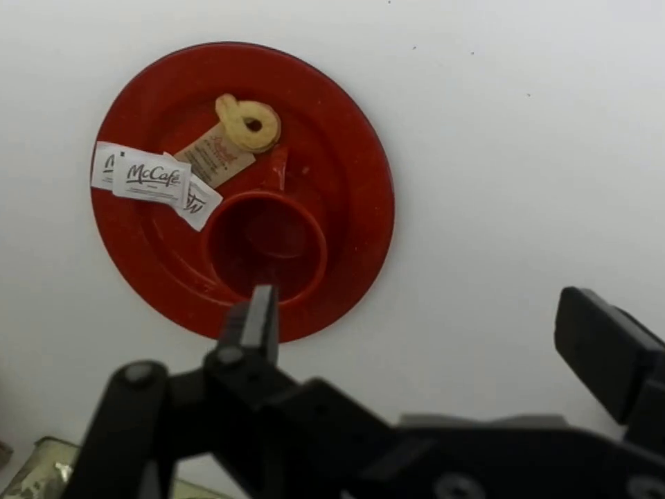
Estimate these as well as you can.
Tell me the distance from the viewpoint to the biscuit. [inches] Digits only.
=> 16.1
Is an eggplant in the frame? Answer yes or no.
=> No
